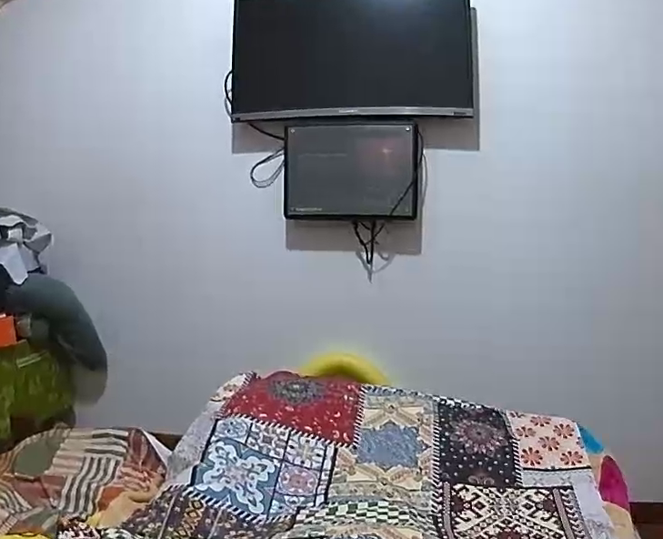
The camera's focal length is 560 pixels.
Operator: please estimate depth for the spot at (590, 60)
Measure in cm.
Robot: 155.5cm
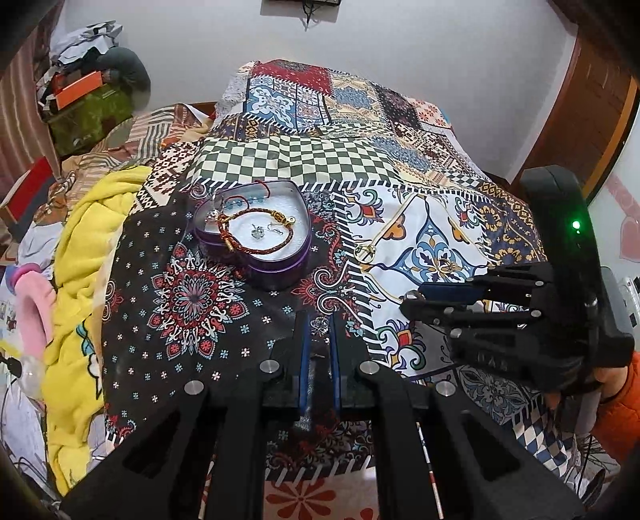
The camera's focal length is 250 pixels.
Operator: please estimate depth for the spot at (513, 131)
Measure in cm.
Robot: 140.1cm
